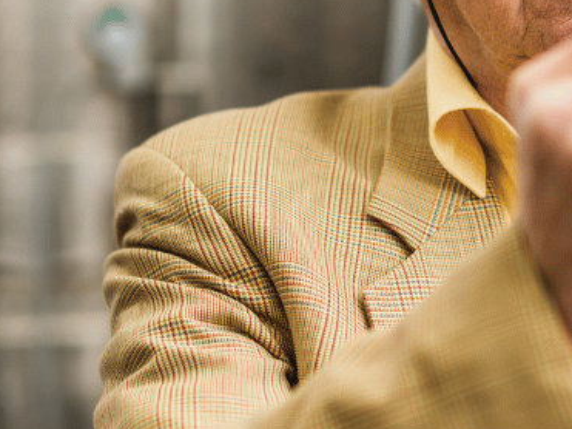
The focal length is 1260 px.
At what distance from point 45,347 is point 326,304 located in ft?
4.11

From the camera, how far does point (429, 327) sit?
71cm

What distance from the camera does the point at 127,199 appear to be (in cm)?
120

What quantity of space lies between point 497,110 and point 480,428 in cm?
59

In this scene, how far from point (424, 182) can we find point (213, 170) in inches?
7.6

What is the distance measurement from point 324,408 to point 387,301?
35 centimetres

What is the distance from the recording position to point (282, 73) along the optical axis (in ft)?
6.72

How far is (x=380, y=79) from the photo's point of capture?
79.6 inches

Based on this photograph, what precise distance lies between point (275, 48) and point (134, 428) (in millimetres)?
1169

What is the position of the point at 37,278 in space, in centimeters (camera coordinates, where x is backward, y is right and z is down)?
(-225, -43, 11)

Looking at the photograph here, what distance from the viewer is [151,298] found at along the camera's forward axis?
1.11 metres

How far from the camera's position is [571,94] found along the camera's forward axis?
0.59m

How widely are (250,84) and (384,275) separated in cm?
101

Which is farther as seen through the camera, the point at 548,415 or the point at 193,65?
the point at 193,65

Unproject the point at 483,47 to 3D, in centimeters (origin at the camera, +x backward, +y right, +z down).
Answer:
(-116, 18, -16)

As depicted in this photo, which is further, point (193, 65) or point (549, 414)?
point (193, 65)

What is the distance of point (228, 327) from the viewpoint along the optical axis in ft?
3.51

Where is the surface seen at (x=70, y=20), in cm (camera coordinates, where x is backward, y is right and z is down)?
(-225, -38, -34)

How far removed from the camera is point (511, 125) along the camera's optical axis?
1164mm

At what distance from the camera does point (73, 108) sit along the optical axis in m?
2.25
